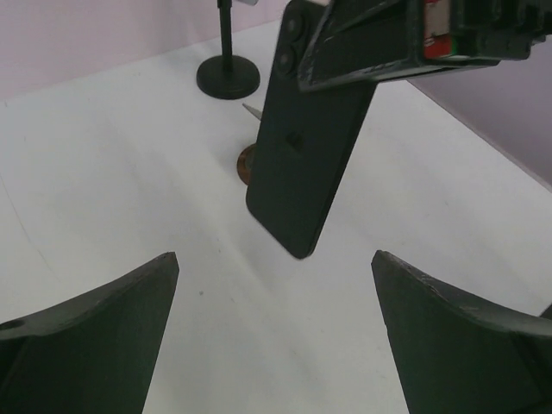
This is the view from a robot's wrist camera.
Question: How far are you from the phone at (306, 147)? Measure from the fingertips. Roughly is fine. Write numbers in words.
Answer: Seven centimetres

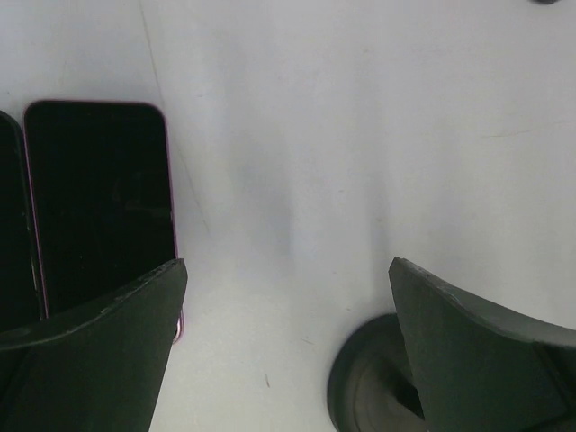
Question: How far are you from the phone at (99, 207)? Measure from the fingertips. Roughly is fine. Write numbers in words.
Answer: Thirteen centimetres

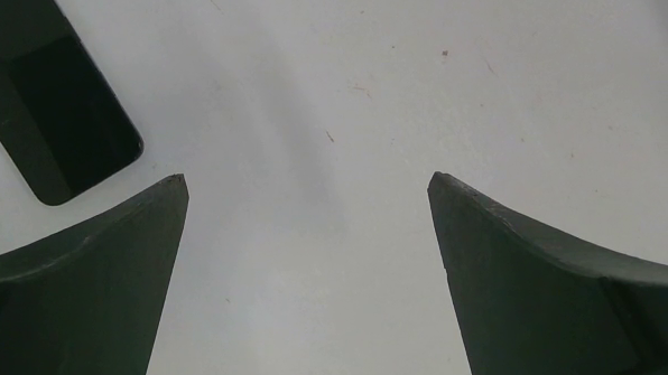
Question: How far are you from the black phone at (43, 81)? Measure from the fingertips. Roughly is fine. Write numbers in words.
Answer: Twenty-one centimetres

